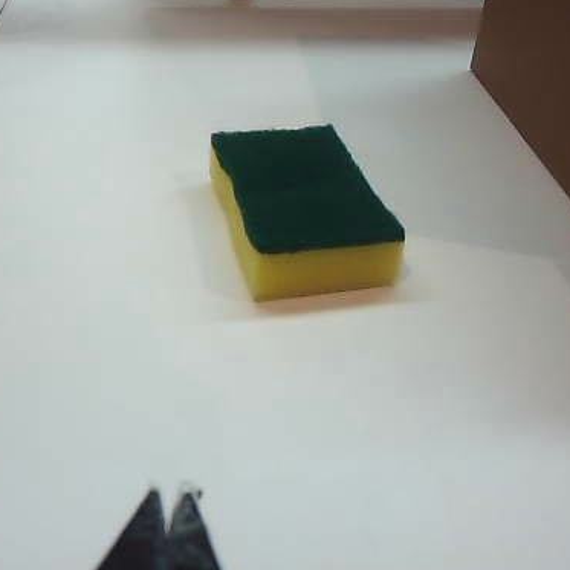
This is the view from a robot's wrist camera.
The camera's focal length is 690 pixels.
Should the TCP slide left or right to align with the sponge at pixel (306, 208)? right
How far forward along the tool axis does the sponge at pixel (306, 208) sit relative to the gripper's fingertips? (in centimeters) 22.2
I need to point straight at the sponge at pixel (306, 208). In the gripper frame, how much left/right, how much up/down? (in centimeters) 3.9 right / 6.2 down
